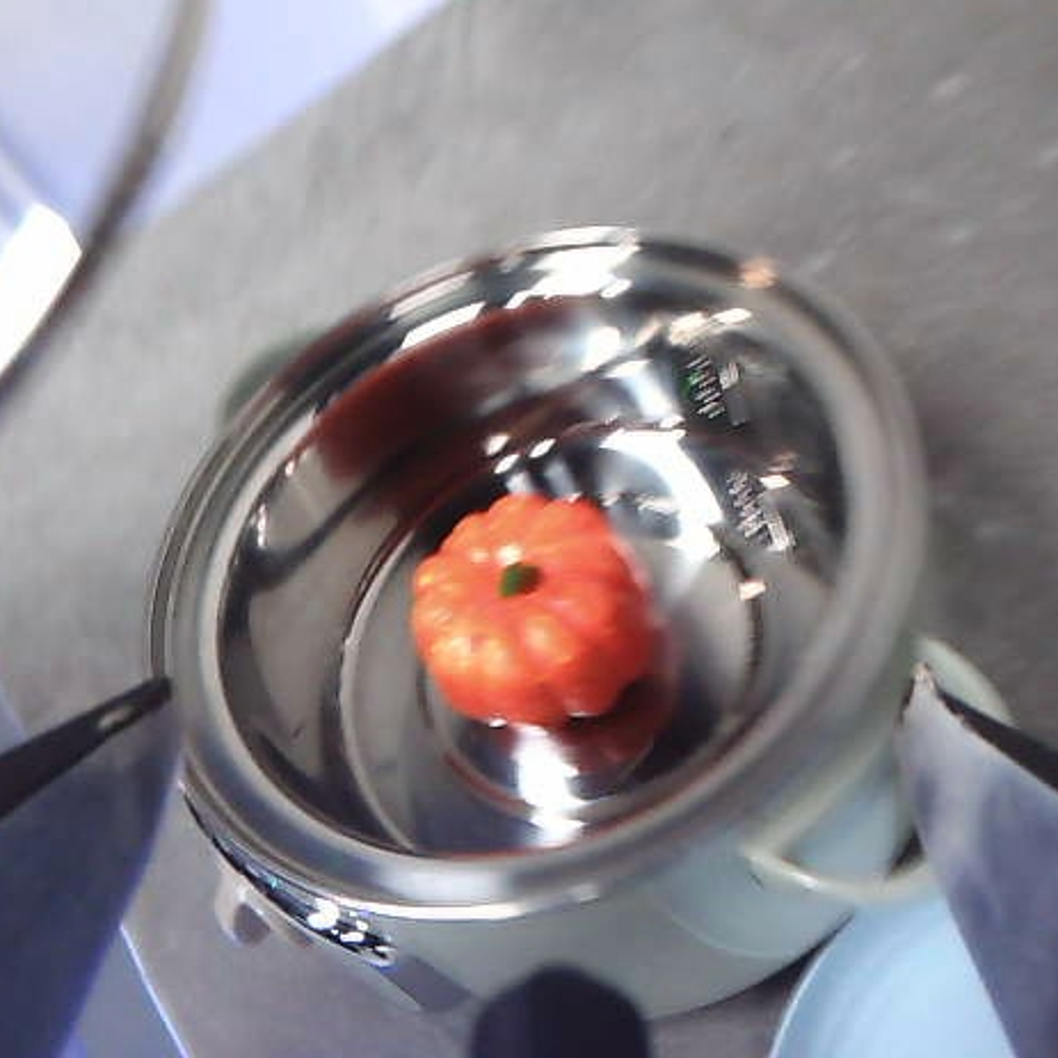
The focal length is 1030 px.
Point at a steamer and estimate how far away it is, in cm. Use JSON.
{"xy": [869, 467], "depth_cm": 27.6}
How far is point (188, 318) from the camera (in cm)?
67.3
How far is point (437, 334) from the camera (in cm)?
38.0
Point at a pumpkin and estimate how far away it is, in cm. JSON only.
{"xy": [531, 608], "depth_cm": 32.1}
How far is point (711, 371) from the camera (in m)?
0.350
